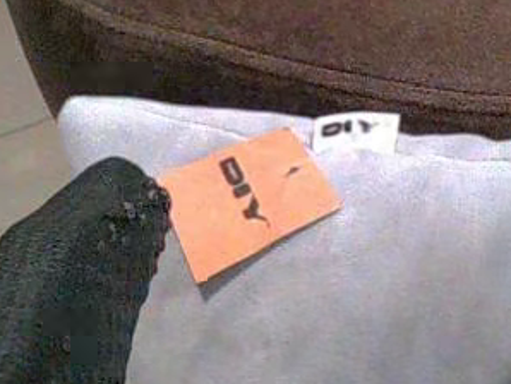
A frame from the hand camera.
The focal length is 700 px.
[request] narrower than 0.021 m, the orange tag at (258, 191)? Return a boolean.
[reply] false
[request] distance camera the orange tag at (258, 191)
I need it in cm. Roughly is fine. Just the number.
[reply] 23
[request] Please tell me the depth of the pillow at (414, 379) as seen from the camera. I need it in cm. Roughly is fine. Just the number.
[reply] 20
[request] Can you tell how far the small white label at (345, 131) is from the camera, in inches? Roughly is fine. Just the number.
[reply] 9
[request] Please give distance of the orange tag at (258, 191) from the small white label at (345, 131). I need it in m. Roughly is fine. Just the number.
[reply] 0.04
